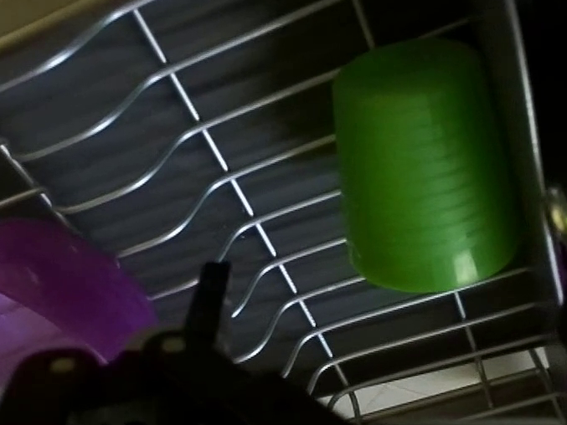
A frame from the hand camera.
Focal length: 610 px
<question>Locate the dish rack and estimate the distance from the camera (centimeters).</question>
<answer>(286, 275), 34.7 centimetres</answer>
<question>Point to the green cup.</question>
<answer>(423, 166)</answer>
